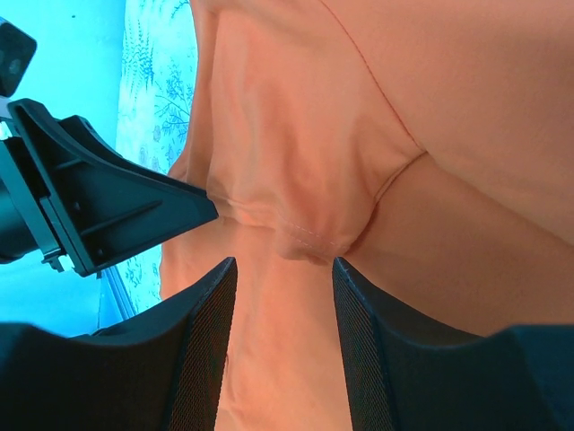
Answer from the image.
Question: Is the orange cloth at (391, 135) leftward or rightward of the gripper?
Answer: right

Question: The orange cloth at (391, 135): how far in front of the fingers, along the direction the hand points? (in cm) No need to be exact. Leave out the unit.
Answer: 3

